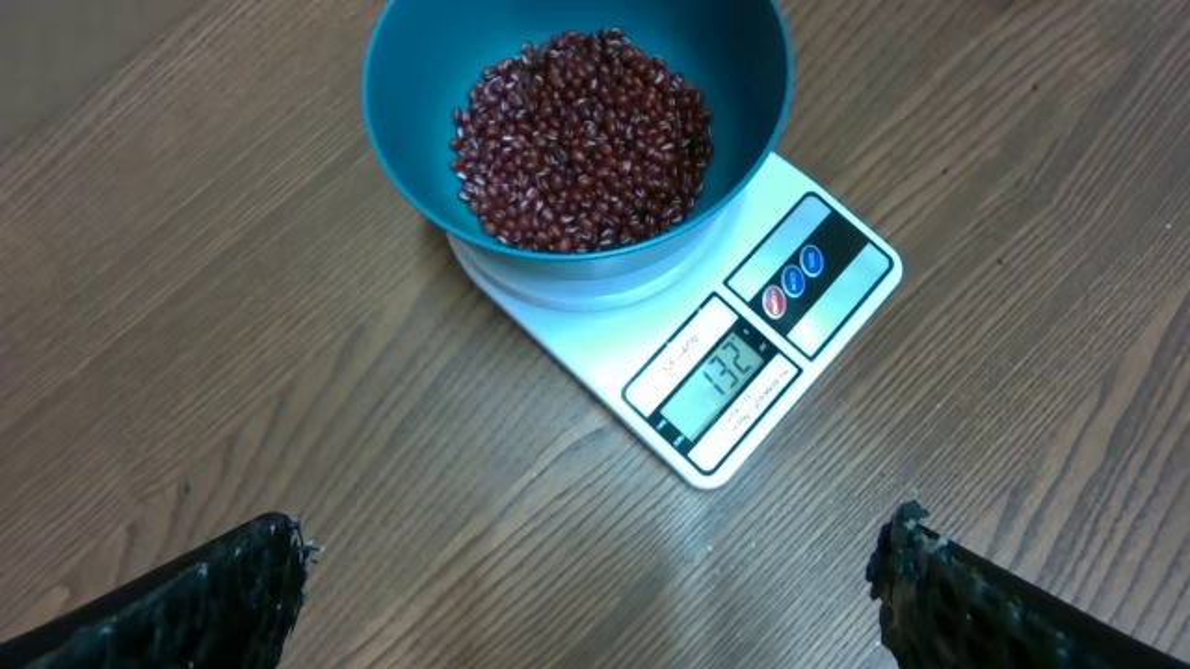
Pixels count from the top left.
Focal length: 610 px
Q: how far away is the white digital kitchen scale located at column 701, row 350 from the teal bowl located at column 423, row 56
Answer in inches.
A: The distance from the teal bowl located at column 423, row 56 to the white digital kitchen scale located at column 701, row 350 is 7.2 inches.
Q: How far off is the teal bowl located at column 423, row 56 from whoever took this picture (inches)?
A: From the lens, the teal bowl located at column 423, row 56 is about 10.5 inches away.
